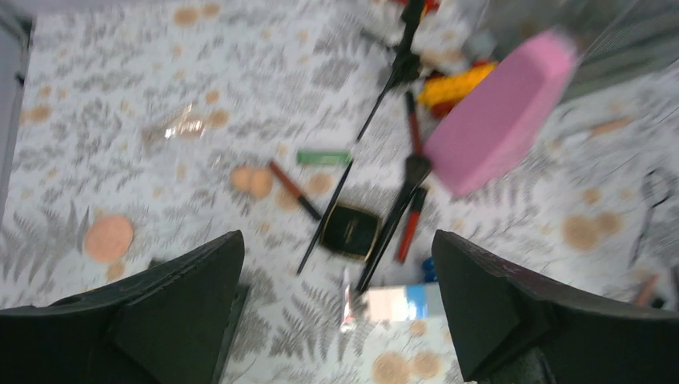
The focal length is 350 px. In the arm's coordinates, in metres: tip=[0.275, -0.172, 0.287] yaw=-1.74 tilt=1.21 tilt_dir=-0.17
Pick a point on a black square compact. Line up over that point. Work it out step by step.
Black square compact: pixel (352, 224)
Where the gripper would land: (338, 289)
Offset right in the picture ≈ 0.017 m
Offset up in the picture ≈ 0.074 m
Picture right, in the arm's axes = (cos(yaw), sin(yaw)) = (cos(-1.74), sin(-1.74)) = (-0.168, -0.986)
Picture up, in the arm's axes = (-sin(yaw), cos(yaw)) = (0.986, -0.168)
Move = offset right * picture right + offset up * picture up = 0.017 * (-0.168, -0.986) + 0.074 * (0.986, -0.168) = (0.070, -0.029) m
Goal = tip + move = (0.275, -0.172) + (0.070, -0.029) = (0.345, -0.201) m
Distance to move = sqrt(0.070^2 + (-0.029)^2) = 0.076 m
Lined up already (within 0.02 m)? 0.076 >= 0.02, so no
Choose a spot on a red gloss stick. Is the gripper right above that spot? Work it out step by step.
Red gloss stick: pixel (420, 192)
Where the gripper would land: (338, 289)
Offset right in the picture ≈ 0.104 m
Offset up in the picture ≈ 0.117 m
Picture right, in the arm's axes = (cos(yaw), sin(yaw)) = (cos(-1.74), sin(-1.74)) = (-0.168, -0.986)
Picture up, in the arm's axes = (-sin(yaw), cos(yaw)) = (0.986, -0.168)
Move = offset right * picture right + offset up * picture up = 0.104 * (-0.168, -0.986) + 0.117 * (0.986, -0.168) = (0.098, -0.122) m
Goal = tip + move = (0.275, -0.172) + (0.098, -0.122) = (0.373, -0.294) m
Distance to move = sqrt(0.098^2 + (-0.122)^2) = 0.156 m
Lined up (within 0.02 m)? 0.156 >= 0.02, so no
